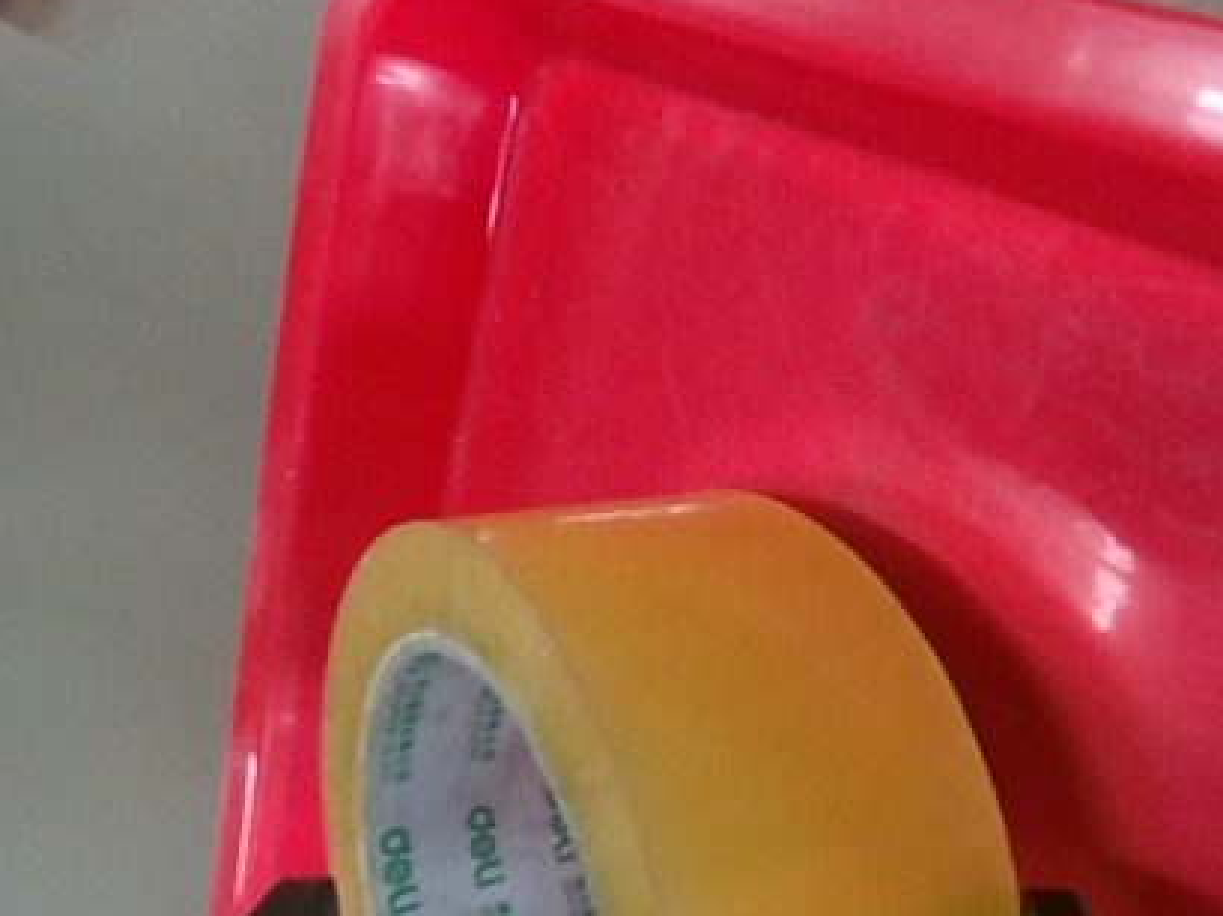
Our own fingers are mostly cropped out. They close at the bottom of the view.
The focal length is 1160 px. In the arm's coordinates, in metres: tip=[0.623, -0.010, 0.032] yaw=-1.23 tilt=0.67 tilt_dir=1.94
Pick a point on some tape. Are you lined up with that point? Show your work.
Tape: at (669, 863)
Spot straight below the gripper: (820, 836)
Gap right in the image ≈ 0.031 m, ignoring height (the point only appears left of the landing spot because of the viewpoint)
Gap up in the image ≈ 0.029 m, ignoring height (the point only appears below the landing spot because of the viewpoint)
Image right, in the arm's axes = (cos(yaw), sin(yaw)) = (cos(-1.23), sin(-1.23)) = (0.334, -0.942)
Image up, in the arm's axes = (-sin(yaw), cos(yaw)) = (0.942, 0.334)
Move = gap right · image right + gap up · image up = 0.031 · (0.334, -0.942) + 0.029 · (0.942, 0.334) = (0.038, -0.020) m
New position = tip + move = (0.623, -0.010) + (0.038, -0.020) = (0.661, -0.030) m
Distance to move = √(0.038² + (-0.020)²) = 0.043 m
Lined up (within 0.02 m)? 0.043 ≥ 0.02, so no
